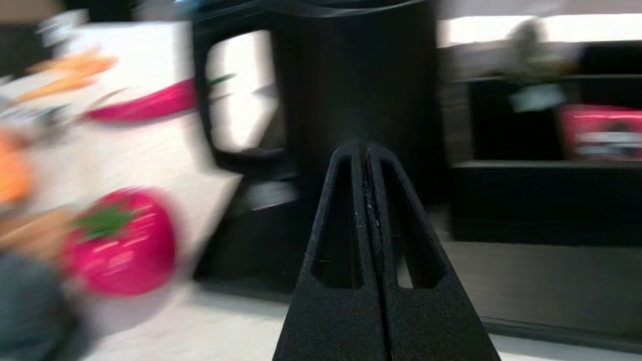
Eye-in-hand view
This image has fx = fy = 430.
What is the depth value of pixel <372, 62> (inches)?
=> ~10 inches
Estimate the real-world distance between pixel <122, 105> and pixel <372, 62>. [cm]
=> ~35 centimeters
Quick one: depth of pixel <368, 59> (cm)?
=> ~24 centimeters
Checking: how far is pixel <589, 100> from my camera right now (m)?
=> ~0.33 meters
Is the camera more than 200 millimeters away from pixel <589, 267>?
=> Yes
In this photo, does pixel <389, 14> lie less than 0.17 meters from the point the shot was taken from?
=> No
